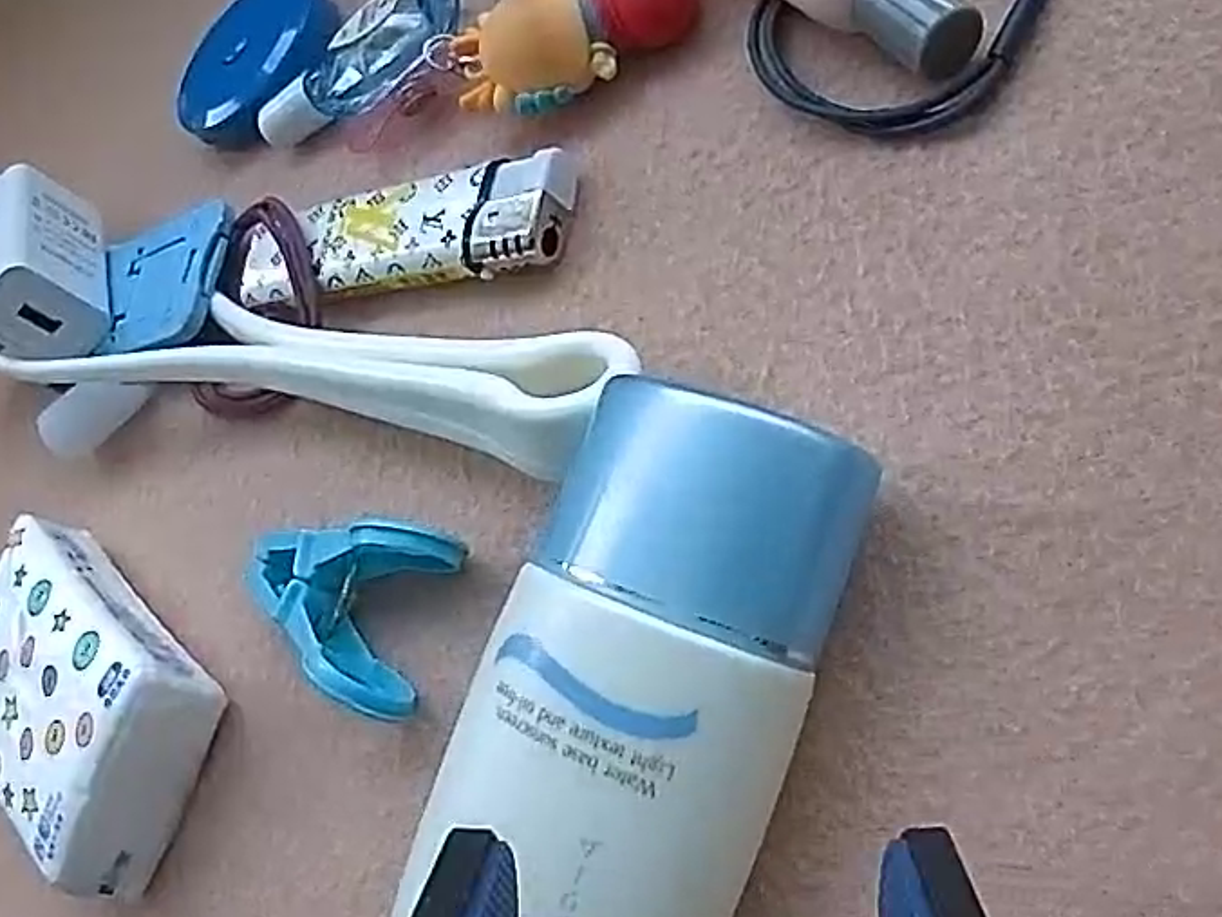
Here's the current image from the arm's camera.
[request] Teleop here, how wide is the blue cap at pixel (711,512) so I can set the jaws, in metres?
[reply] 0.039 m
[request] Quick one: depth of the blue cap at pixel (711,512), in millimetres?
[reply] 136 mm
